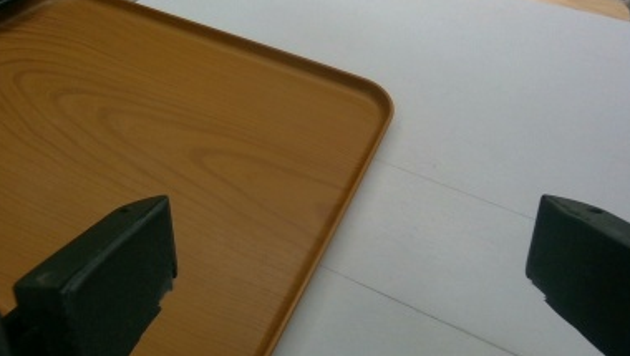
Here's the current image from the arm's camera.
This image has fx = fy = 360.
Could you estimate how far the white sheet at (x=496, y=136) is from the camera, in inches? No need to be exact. 11 in.
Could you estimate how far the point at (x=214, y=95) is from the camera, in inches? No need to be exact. 12 in.
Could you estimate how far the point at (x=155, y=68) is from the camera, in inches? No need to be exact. 12 in.
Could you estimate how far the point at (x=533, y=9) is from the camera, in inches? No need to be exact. 16 in.
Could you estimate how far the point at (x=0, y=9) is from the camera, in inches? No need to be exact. 14 in.
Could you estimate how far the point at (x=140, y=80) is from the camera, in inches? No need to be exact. 12 in.
